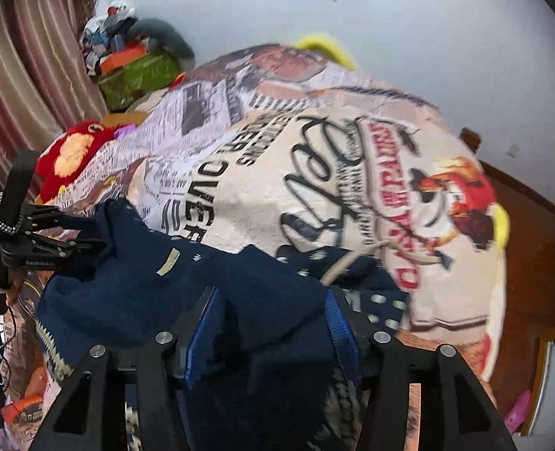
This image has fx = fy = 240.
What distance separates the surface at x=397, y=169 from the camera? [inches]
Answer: Somewhere near 11.2 in.
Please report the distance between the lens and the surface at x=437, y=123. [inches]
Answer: The surface at x=437, y=123 sits about 13.7 in away.
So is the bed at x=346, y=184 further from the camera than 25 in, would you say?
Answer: Nope.
